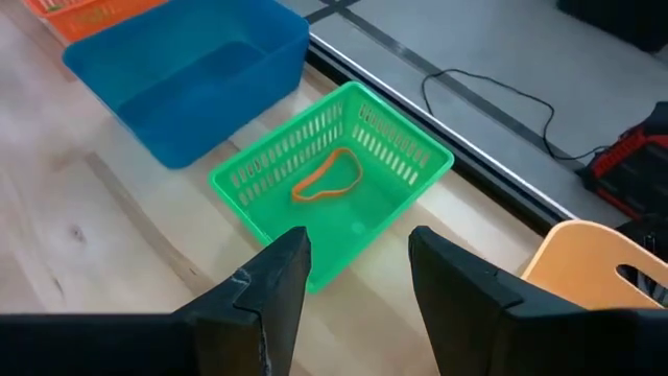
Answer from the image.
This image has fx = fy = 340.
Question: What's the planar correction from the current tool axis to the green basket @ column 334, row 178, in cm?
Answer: left 1 cm; down 5 cm

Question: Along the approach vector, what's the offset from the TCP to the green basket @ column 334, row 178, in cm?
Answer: 19 cm

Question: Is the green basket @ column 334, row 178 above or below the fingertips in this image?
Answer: above

